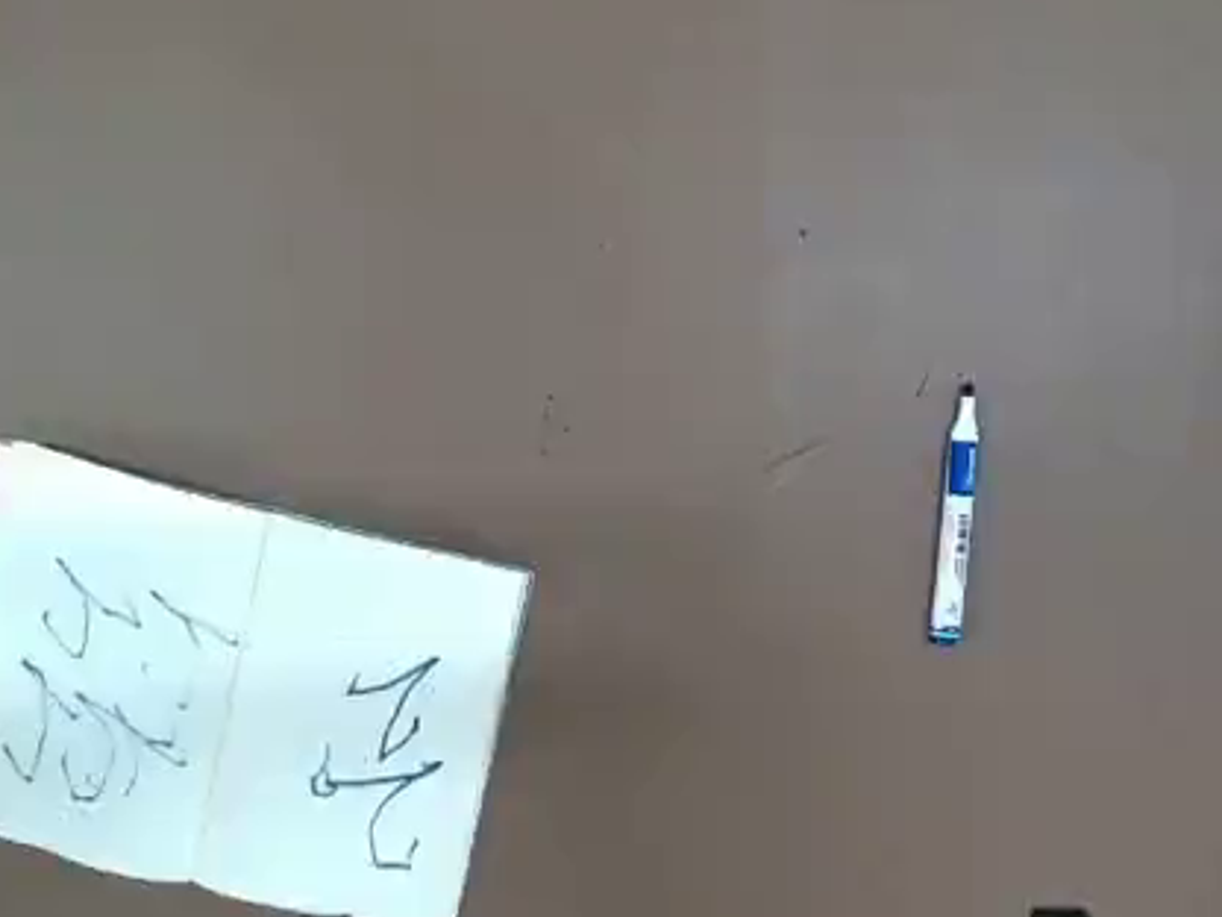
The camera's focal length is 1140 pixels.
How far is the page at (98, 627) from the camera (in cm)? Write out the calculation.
Actual size ≈ 21.4 cm
Endpoints: (52, 850), (130, 476)
Size in the image = √((130 - 52)² + (850 - 476)²) = 382 px
Depth = focal length × actual size / size in the image = 1140 × 21.4 / 382 = 63.9 cm
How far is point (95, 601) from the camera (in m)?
0.60
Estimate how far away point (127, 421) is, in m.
0.60
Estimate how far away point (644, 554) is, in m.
0.60
